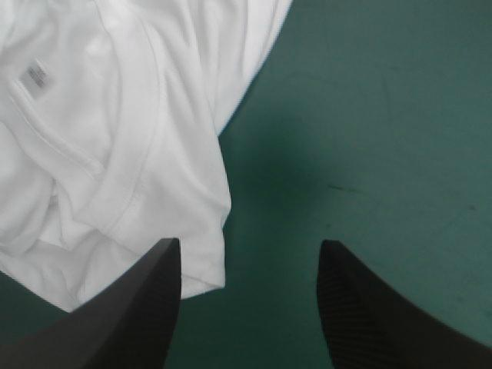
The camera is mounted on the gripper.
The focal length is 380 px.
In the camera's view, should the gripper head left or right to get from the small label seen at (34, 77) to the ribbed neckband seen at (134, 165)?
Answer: right
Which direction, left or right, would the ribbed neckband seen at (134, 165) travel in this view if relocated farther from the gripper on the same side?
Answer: left
